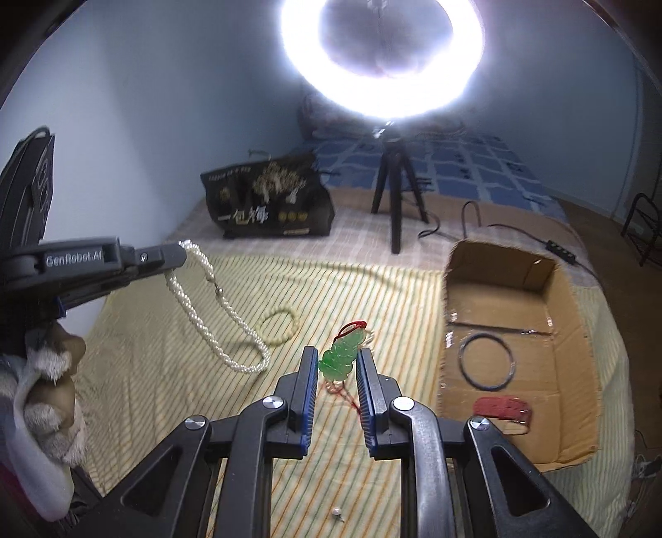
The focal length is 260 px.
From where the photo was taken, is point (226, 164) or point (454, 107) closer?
point (226, 164)

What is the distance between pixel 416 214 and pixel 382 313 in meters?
0.25

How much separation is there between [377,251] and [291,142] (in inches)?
34.11

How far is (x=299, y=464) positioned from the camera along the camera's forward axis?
0.19 m

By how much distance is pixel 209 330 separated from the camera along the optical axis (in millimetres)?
318

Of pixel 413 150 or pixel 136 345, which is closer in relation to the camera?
pixel 136 345

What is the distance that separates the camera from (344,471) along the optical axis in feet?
0.61

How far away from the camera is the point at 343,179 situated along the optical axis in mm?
628

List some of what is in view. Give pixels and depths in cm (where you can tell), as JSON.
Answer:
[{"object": "necklace", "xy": [250, 334]}, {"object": "cardboard box", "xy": [575, 331]}, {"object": "green jade pendant", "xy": [341, 358], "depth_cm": 13.5}, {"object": "pale bead bracelet", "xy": [278, 327]}, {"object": "small pearl earring", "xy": [337, 513]}, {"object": "black tripod", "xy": [397, 195], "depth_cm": 35.9}]

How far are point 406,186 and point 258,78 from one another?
0.69m

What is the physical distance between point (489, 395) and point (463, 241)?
183 mm

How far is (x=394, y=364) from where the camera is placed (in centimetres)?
25.5

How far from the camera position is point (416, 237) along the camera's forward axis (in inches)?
16.02

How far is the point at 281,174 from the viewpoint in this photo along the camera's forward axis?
14.84 inches

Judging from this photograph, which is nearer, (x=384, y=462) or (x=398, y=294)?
(x=384, y=462)

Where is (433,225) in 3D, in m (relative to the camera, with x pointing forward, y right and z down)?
(0.425, 0.181, -0.112)

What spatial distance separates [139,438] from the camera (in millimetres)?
208

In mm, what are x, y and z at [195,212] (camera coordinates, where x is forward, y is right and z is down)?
(596, -370, -204)
